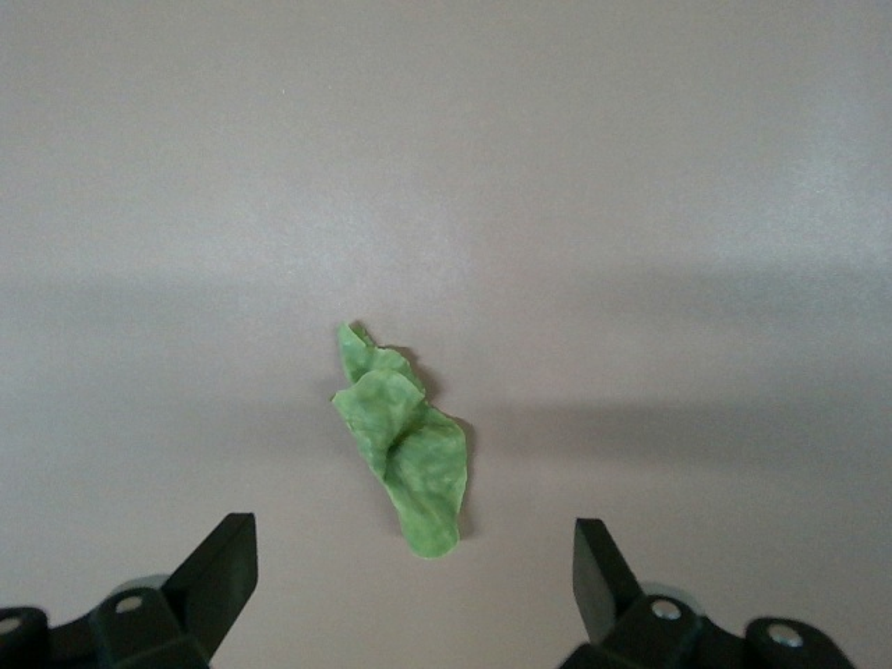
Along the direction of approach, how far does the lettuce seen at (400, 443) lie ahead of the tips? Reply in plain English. Around 6.0 inches forward.
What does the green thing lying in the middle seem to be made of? Leafy plant material
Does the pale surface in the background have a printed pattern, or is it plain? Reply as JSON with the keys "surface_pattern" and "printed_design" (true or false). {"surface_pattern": "plain", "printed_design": false}
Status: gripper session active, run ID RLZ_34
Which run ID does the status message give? RLZ_34
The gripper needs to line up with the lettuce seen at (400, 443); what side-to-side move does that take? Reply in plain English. 0.8 inches left, approximately.
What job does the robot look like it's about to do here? Possibly picking up the leaf
